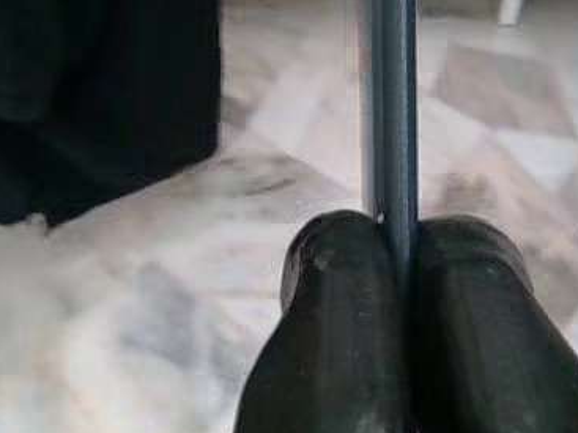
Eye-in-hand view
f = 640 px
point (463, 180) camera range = 1.08 m
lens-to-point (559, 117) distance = 1.18 m
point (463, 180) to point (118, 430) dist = 0.67 m
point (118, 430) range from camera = 0.83 m
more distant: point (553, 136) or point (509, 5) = point (509, 5)
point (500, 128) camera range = 1.16 m
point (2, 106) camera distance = 0.61 m
